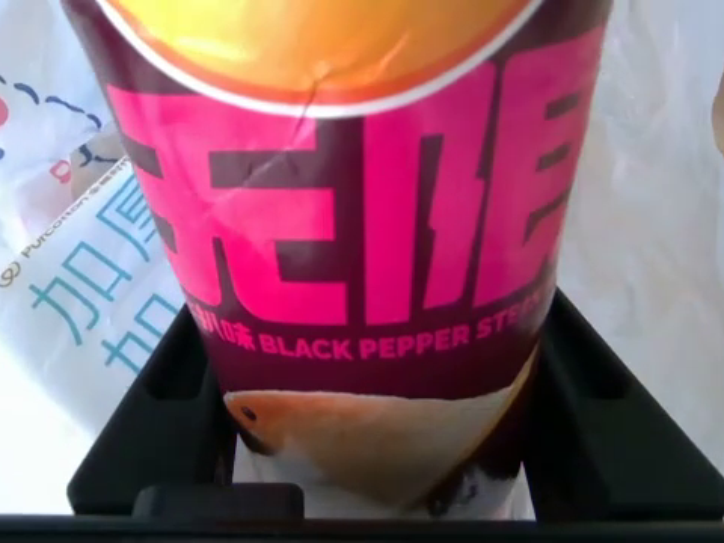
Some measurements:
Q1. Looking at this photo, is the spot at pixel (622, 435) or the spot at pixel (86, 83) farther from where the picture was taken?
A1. The spot at pixel (86, 83) is deeper.

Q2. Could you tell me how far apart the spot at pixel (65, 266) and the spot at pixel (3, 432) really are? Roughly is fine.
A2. My estimate is 49 millimeters.

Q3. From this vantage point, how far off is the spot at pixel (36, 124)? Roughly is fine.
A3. Close to 173 millimeters.

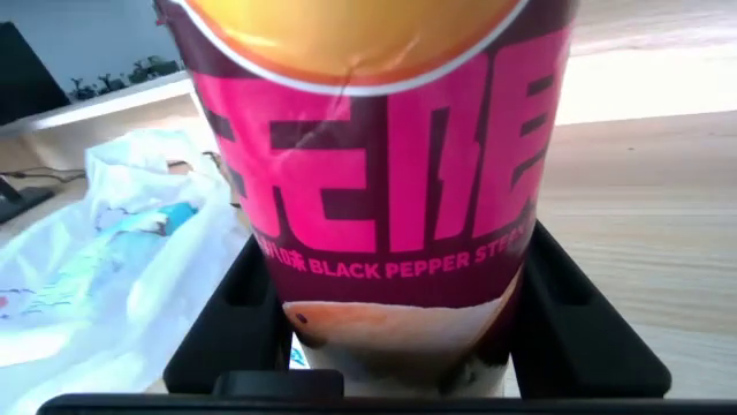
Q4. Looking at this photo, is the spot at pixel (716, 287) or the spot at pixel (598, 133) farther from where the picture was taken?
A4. The spot at pixel (598, 133) is deeper.

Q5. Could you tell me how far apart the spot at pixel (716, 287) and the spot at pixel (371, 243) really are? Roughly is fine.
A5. My estimate is 277 millimeters.

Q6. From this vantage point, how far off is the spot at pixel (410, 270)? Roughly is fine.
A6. Close to 66 millimeters.

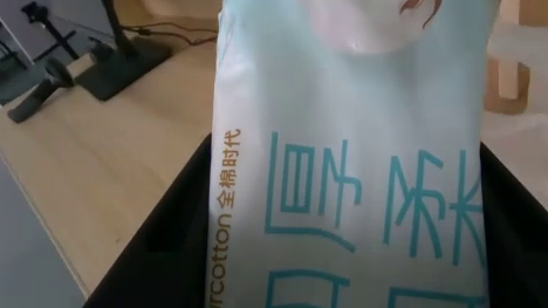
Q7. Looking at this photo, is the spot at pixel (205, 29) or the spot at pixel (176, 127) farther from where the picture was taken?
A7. The spot at pixel (205, 29) is deeper.

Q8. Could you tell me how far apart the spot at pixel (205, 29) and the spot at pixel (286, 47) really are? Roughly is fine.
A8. My estimate is 863 millimeters.

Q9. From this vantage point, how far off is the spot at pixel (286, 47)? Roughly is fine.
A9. Close to 87 millimeters.

